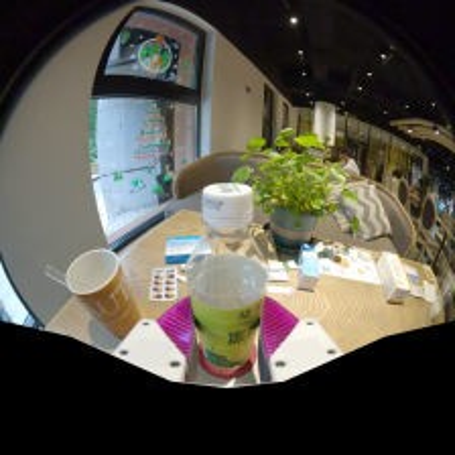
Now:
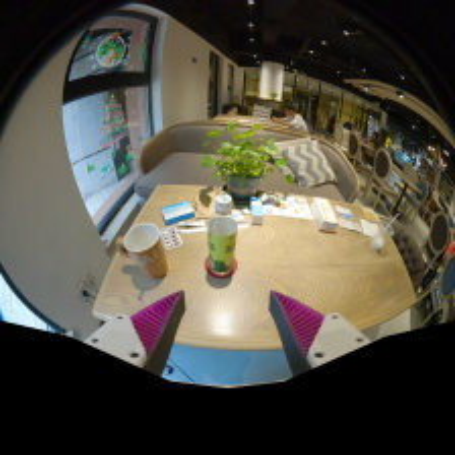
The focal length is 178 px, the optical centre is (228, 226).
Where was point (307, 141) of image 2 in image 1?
[364, 185]
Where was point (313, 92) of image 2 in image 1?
[363, 138]
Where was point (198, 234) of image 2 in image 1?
hidden
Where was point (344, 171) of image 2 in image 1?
[400, 222]
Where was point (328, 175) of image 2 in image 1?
[384, 227]
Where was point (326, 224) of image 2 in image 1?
[398, 292]
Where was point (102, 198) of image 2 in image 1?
[127, 213]
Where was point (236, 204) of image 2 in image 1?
[279, 252]
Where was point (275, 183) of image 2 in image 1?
[328, 232]
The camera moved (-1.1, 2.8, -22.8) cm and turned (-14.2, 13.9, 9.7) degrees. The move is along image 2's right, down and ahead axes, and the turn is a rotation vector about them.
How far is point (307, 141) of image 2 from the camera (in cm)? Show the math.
In image 1: (364, 185)
Lens distortion: too large to triangulate
Estimated depth ~ 133.4 cm
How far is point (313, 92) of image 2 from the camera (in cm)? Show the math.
In image 1: (363, 138)
Lens distortion: too large to triangulate
Estimated depth ~ 411.8 cm
